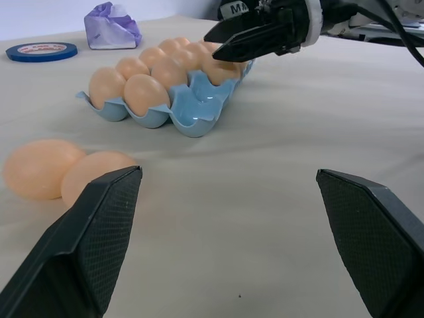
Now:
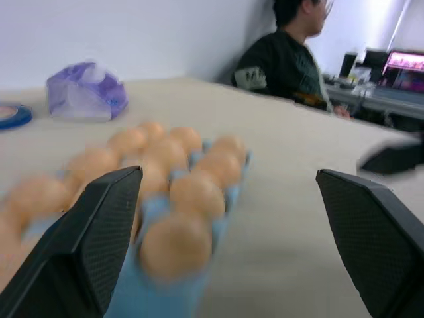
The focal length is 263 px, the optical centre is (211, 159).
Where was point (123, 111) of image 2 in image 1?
[141, 42]
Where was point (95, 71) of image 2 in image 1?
[116, 8]
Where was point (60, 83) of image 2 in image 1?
[94, 20]
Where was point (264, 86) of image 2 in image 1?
hidden
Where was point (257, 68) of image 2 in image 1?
[240, 2]
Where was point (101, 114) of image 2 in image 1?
[127, 43]
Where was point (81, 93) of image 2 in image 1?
[111, 27]
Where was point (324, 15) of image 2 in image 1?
out of view
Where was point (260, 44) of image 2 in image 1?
out of view
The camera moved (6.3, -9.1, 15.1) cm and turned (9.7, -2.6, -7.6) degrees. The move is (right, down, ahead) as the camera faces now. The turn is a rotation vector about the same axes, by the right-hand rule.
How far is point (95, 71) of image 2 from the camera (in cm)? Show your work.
In image 1: (116, 8)
Lens distortion: small
Corrected for the turn = (116, 8) rotated by (-9.7, 2.6, 7.6) degrees = (152, 55)
Parallax in x = 152 - 95 = 57 px
Pixels from centre = 152 - 211 = -59 px
Depth = (focal length * move right - pixels from centre * move ahead) / parallax = (263 * 6.3 - (-59) * 15.1) / 57 = (1656.9 - (-890.9)) / 57 = 2547.8 / 57 = 44.7 cm
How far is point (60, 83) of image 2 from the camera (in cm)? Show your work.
In image 1: (94, 20)
Lens distortion: small
Corrected for the turn = (94, 20) rotated by (-9.7, 2.6, 7.6) degrees = (131, 63)
Parallax in x = 131 - 60 = 71 px
Pixels from centre = 131 - 211 = -80 px
Depth = (focal length * move right - pixels from centre * move ahead) / parallax = (263 * 6.3 - (-80) * 15.1) / 71 = (1656.9 - (-1208)) / 71 = 2864.9 / 71 = 40.4 cm
